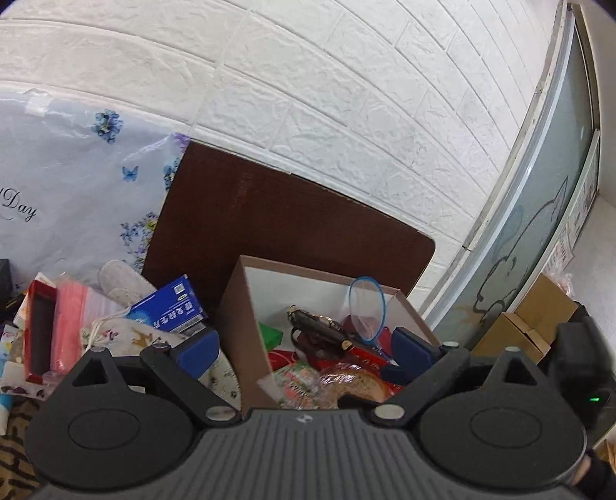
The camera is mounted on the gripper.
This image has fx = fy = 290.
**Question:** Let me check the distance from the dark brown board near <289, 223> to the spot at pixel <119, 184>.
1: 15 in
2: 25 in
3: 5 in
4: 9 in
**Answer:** 4: 9 in

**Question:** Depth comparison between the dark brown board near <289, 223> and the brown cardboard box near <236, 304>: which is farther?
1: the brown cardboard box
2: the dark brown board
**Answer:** 2: the dark brown board

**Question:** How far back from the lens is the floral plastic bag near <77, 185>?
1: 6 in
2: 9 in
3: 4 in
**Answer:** 2: 9 in

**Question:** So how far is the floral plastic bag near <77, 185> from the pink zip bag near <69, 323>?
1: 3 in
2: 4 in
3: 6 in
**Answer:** 3: 6 in

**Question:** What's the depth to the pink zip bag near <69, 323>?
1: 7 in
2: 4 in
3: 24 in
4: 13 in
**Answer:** 1: 7 in

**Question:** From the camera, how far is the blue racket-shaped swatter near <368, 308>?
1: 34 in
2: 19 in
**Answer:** 2: 19 in

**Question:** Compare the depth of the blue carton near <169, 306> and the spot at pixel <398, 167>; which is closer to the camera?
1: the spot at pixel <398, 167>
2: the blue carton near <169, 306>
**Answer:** 2: the blue carton near <169, 306>

